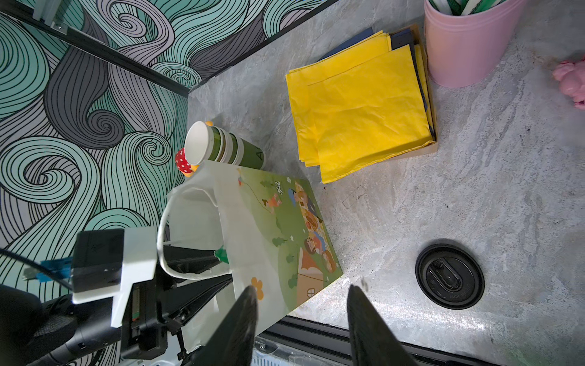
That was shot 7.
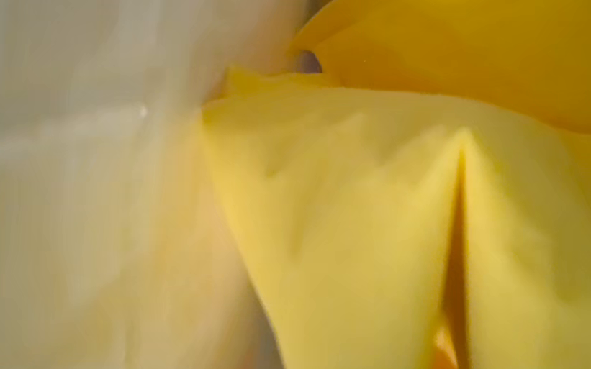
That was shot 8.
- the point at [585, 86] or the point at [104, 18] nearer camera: point at [104, 18]
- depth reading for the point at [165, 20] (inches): 3.1
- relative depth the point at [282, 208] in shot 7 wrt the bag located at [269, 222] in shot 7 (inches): 1.9
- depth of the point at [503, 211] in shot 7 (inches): 12.3
